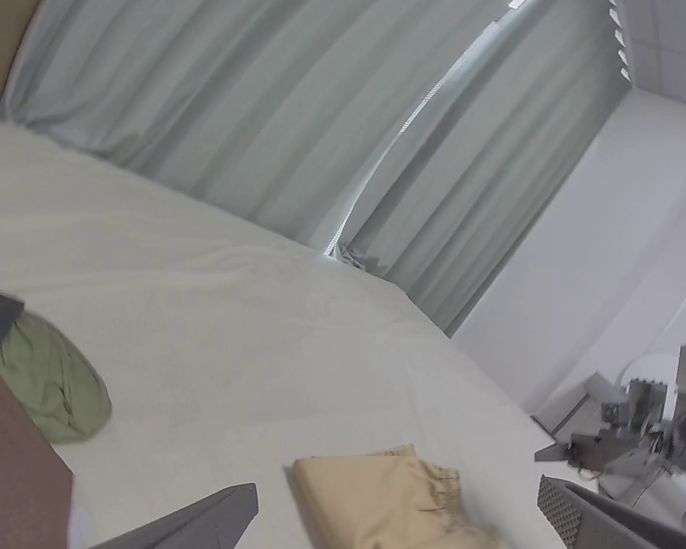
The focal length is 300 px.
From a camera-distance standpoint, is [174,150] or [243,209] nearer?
[174,150]

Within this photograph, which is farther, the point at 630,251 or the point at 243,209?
the point at 630,251

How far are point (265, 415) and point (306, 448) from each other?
0.229 feet

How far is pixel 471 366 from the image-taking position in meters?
1.193

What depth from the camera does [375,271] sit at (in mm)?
1701

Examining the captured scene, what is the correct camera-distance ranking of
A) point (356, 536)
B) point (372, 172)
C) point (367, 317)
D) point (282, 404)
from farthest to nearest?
point (372, 172)
point (367, 317)
point (282, 404)
point (356, 536)

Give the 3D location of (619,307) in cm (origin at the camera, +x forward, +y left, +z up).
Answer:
(177.8, -213.1, -15.9)

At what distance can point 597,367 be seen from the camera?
1.873 m

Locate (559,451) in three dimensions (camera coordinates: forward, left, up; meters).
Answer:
(0.284, -0.275, -0.220)

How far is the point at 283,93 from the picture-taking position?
1.062m

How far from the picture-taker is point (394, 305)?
134.1 cm

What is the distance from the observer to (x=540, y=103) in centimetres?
149.7

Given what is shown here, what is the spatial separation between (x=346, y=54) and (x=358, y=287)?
0.915m

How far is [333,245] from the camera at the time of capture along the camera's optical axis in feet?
4.929

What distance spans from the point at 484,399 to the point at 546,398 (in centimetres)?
174.9

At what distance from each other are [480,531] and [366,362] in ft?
1.434

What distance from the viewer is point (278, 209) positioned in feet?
4.275

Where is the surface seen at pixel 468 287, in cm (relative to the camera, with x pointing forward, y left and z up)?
(207.3, -89.8, -7.1)

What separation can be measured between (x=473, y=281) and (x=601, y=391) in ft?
4.236

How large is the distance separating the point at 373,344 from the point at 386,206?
3.017 ft

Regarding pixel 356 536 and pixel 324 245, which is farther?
pixel 324 245

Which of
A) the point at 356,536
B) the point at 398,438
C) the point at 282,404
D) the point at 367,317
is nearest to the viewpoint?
the point at 356,536

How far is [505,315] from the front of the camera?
2.014 meters
